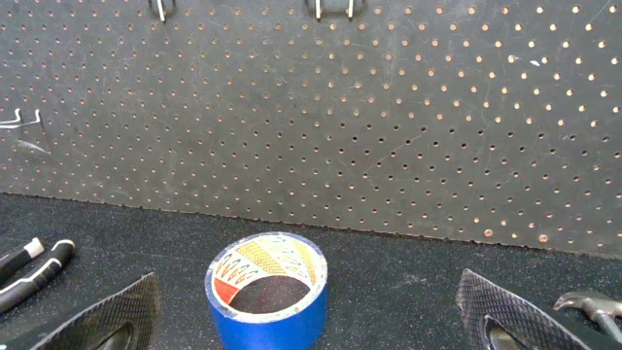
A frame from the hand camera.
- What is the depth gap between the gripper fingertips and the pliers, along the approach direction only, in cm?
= 12.7
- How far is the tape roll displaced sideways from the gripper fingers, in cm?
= left 4.1
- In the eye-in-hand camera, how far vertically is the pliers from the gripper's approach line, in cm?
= down 14.6
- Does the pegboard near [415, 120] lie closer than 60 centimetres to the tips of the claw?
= yes
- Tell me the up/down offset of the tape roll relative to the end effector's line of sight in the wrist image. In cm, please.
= down 15.0
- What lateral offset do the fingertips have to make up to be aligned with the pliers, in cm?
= left 25.4
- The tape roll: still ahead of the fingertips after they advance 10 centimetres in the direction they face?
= yes
